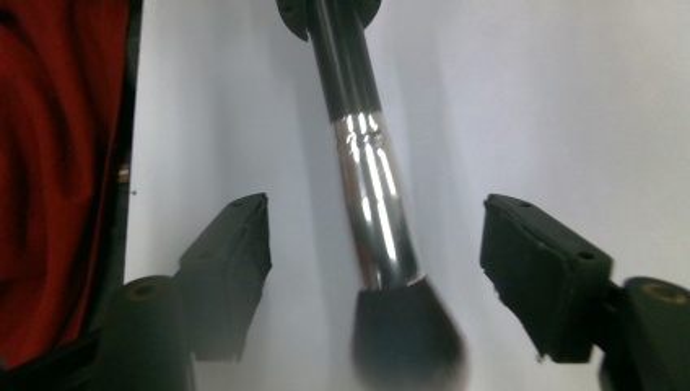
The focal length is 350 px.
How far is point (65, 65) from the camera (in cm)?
22.5
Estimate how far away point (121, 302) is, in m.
0.062
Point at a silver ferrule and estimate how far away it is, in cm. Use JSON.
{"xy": [389, 267], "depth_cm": 8.7}
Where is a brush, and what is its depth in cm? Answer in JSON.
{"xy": [406, 339], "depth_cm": 8.3}
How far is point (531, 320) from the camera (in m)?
0.079
